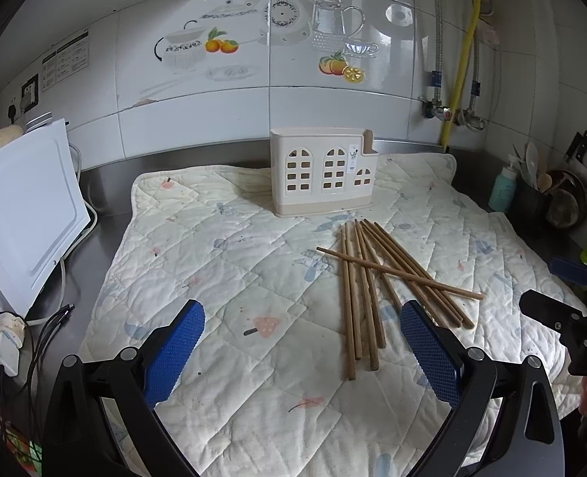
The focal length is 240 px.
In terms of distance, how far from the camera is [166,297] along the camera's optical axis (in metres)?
0.258

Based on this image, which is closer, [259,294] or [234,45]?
[259,294]

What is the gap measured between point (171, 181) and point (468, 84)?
29.33 inches

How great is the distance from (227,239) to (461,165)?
2.092 feet

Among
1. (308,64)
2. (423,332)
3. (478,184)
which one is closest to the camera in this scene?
(423,332)

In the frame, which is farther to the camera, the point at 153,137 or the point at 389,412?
the point at 153,137

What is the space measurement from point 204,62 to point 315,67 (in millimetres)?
217

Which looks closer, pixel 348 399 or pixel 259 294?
pixel 348 399

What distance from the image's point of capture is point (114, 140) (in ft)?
1.267

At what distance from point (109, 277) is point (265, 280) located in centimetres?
23.6

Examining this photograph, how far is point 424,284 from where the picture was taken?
0.880 ft

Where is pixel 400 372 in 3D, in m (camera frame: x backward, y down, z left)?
(-0.185, 0.125, -0.098)

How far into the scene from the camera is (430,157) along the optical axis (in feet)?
1.652

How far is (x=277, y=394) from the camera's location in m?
0.174

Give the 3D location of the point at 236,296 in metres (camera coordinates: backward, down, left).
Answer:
(-0.266, 0.066, 0.064)

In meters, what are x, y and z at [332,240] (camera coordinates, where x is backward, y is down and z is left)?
(-0.357, 0.002, -0.058)

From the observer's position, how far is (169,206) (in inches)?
17.33

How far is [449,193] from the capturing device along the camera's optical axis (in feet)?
1.689

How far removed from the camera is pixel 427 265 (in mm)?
306

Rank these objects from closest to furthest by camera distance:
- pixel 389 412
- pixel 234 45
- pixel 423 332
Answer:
pixel 423 332 < pixel 389 412 < pixel 234 45

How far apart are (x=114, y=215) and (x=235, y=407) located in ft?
1.682

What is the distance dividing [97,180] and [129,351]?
55.3cm

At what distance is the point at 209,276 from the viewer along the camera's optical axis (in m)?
0.291
